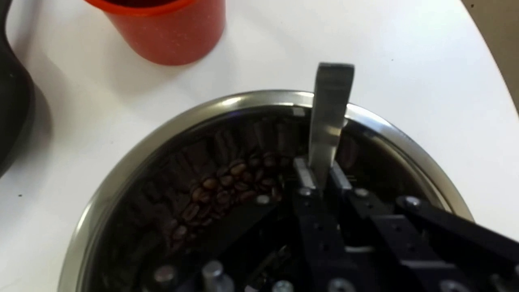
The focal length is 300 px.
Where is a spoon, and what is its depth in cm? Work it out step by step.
Pixel: (331, 105)
Opposite edges: (310, 122), (342, 128)
Size in pixels = √((342 - 310)² + (128 - 122)²) = 33 px
Actual size ≈ 1.5 cm
Depth = focal length × actual size / size in pixels = 300 × 1.5 / 33 = 13.6 cm
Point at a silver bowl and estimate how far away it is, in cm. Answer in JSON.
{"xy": [259, 97], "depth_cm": 17.5}
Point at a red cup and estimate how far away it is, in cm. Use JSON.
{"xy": [174, 39], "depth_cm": 18.6}
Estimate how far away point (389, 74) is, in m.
0.238
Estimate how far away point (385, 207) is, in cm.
12.0
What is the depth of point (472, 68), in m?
0.241
